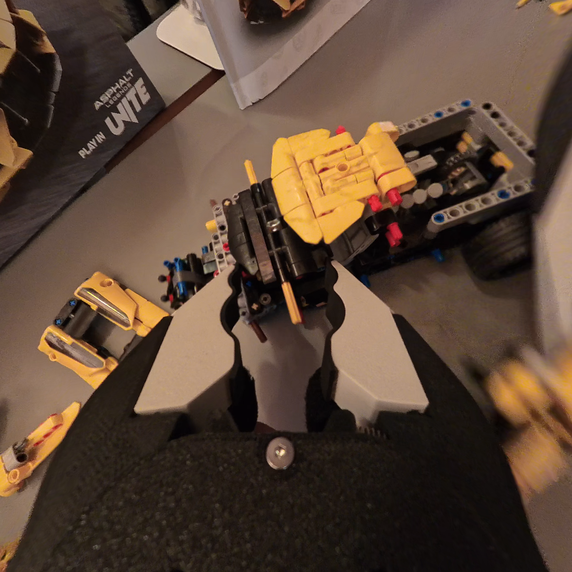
Depth to the dark printed box seen at (x=77, y=124), please. Round it. Don't use digits.
twenty-one centimetres

Depth to the grey booklet seen at (x=278, y=46), please. Round it. Don't use digits.
twenty-two centimetres

Depth to the brick-built car chassis seen at (x=269, y=235), please. Round it. Don't use digits.
fourteen centimetres

Depth to the black tyre seen at (x=498, y=247), please. Round it. Don't use digits.
thirteen centimetres

Depth to the grey table seen at (x=155, y=201), please. Round it. Don't use digits.
twenty-three centimetres

